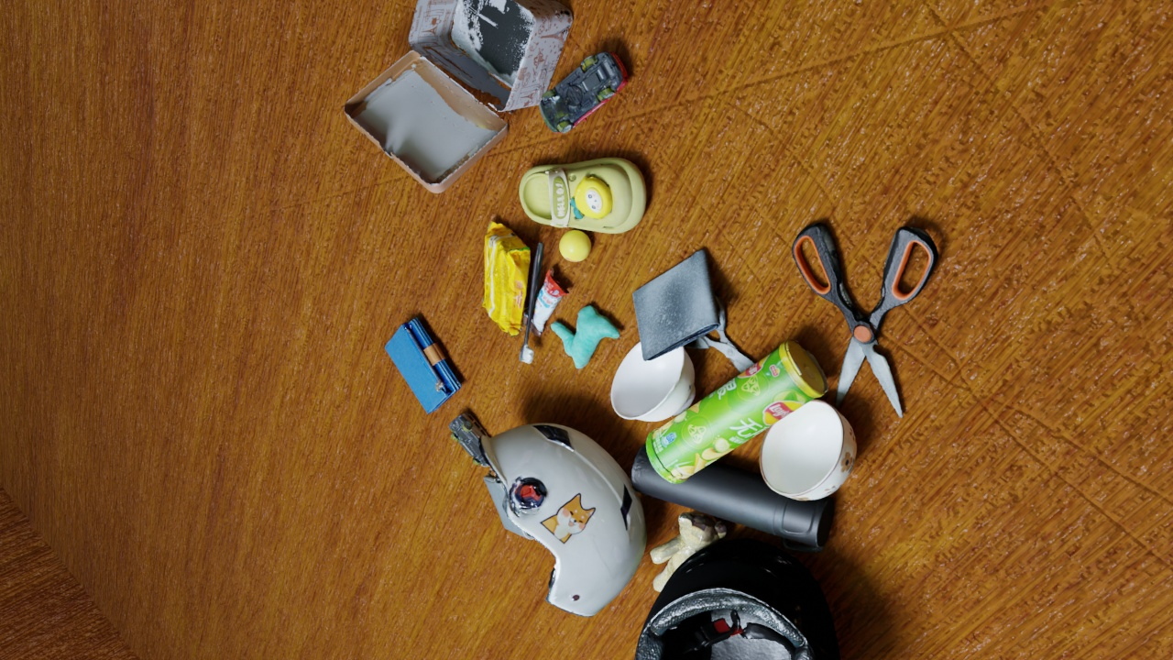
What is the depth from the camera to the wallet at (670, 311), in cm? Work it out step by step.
Edges: (703, 249), (644, 359)
Actual size parallel to the image plane: about 14.8 cm
Apparent size = sqrt((703 - 644)^2 + (359 - 249)^2) = 125 px
Focal length: about 840 px
Distance from the camera = focal length * actual size / apparent size = 840 * 14.8 / 125 = 99.5 cm
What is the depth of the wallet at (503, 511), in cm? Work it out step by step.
Edges: (488, 474), (523, 537)
Actual size parallel to the image plane: about 10.9 cm
Apparent size = sqrt((523 - 488)^2 + (537 - 474)^2) = 72 px
Distance from the camera = focal length * actual size / apparent size = 840 * 10.9 / 72 = 127.2 cm
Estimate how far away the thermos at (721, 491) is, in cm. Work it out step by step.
Edges: (632, 464), (831, 529)
Actual size parallel to the image plane: about 25.6 cm
Apparent size = sqrt((831 - 632)^2 + (529 - 464)^2) = 209 px
Distance from the camera = focal length * actual size / apparent size = 840 * 25.6 / 209 = 102.9 cm
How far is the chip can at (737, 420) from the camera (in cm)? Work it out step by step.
Edges: (650, 463), (817, 362)
Actual size parallel to the image plane: about 22.4 cm
Apparent size = sqrt((817 - 650)^2 + (463 - 362)^2) = 195 px
Distance from the camera = focal length * actual size / apparent size = 840 * 22.4 / 195 = 96.5 cm
